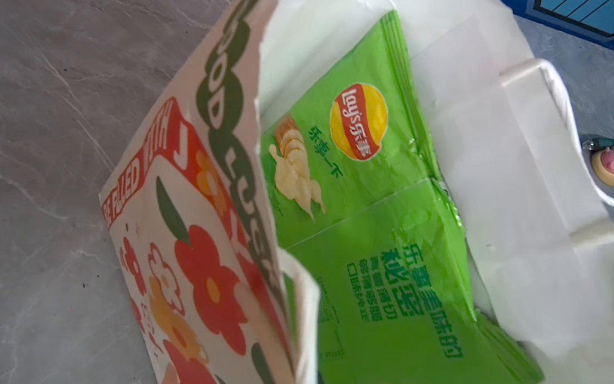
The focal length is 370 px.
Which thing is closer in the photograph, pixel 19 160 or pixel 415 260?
pixel 415 260

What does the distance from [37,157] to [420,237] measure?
0.311 meters

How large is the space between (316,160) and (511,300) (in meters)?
0.121

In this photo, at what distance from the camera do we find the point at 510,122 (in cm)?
16.4

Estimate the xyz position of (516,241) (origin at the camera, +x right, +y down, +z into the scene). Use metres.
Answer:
(0.094, 0.020, 0.170)

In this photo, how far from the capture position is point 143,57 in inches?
14.58

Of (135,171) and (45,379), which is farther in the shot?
(45,379)

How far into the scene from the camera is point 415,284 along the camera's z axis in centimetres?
19.7

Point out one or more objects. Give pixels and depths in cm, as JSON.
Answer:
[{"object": "paper bag", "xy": [500, 152], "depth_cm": 16.8}]

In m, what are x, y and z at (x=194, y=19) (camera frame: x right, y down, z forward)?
(-0.125, -0.180, 0.406)

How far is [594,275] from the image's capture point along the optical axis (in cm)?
15.6

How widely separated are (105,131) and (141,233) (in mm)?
171

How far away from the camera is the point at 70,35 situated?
349 millimetres

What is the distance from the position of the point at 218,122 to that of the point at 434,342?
15.4 cm

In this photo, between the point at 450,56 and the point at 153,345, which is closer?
the point at 450,56

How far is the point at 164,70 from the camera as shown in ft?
1.227

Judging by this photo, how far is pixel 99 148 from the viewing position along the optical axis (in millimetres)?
329

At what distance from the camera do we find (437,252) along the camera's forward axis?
0.186 metres
